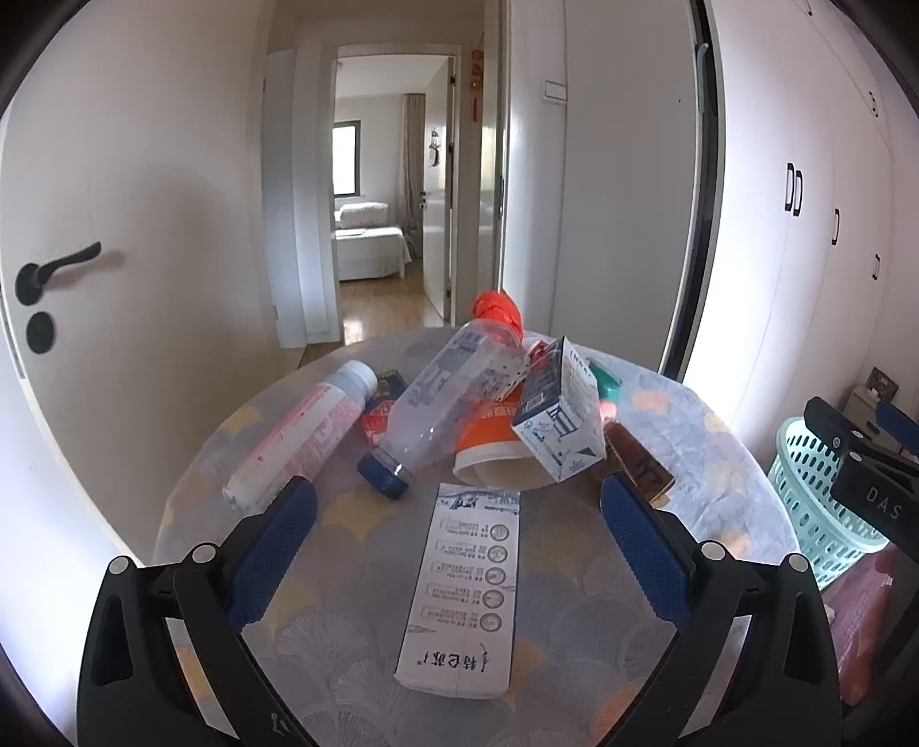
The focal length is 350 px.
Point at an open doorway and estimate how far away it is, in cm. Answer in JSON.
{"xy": [390, 201], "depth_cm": 448.1}
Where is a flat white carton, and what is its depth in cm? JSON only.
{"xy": [462, 585], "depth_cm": 16.2}
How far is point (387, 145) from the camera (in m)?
4.093
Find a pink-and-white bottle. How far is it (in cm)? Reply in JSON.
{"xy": [298, 435], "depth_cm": 23.3}
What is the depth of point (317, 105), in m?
1.500
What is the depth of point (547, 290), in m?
1.103
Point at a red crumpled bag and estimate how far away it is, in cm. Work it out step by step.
Pixel: (496, 308)
Edge pixels: (475, 299), (521, 319)
Apparent span = sqrt((521 - 475)^2 + (319 - 299)^2) = 50 px
Physical span: about 6.4 cm
Distance = focal length * physical span / apparent span = 350 * 6.4 / 50 = 44.8 cm
